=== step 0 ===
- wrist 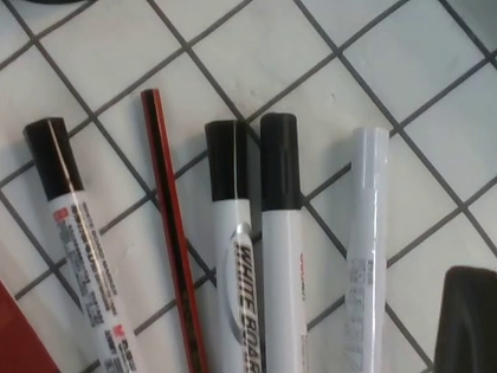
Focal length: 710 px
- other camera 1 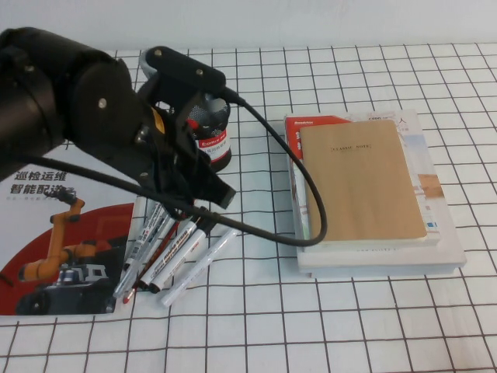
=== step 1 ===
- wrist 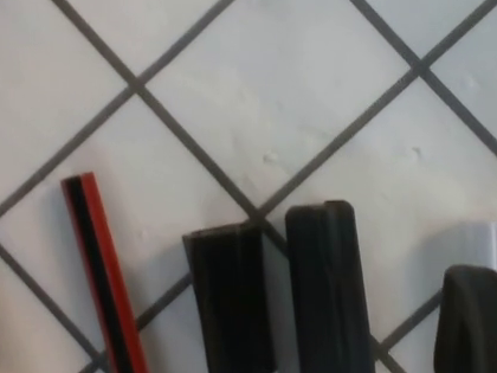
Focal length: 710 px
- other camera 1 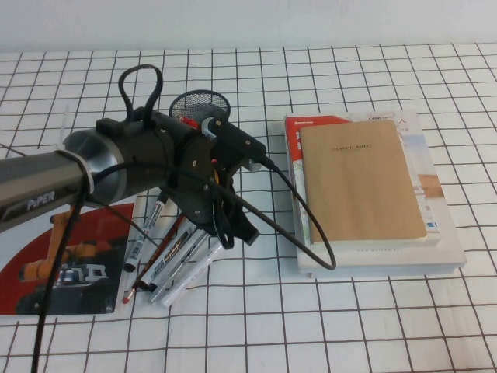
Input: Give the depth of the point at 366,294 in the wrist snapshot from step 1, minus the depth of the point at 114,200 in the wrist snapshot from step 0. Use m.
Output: -0.131 m.
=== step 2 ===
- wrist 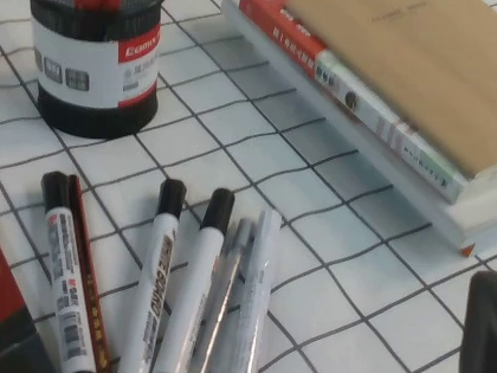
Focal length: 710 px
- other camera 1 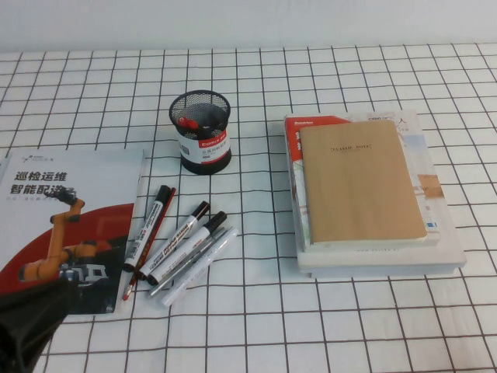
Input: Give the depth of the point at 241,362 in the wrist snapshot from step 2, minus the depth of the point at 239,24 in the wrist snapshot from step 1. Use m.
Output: 0.202 m.
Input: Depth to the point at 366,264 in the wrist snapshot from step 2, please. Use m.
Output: 0.428 m.
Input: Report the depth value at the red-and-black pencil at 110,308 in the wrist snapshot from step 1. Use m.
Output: 0.154 m.
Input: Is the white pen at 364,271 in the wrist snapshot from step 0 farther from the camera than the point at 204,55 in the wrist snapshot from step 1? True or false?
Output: True.
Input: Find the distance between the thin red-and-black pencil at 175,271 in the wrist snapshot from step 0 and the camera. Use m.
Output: 0.279 m.
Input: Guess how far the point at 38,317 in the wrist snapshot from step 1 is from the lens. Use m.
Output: 0.161 m.
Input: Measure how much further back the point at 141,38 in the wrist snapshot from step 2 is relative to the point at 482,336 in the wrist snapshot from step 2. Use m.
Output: 0.331 m.
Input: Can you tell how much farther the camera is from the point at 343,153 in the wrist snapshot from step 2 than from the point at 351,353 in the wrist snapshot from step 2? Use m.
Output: 0.117 m.
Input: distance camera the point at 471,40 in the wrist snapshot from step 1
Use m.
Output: 0.151 m.
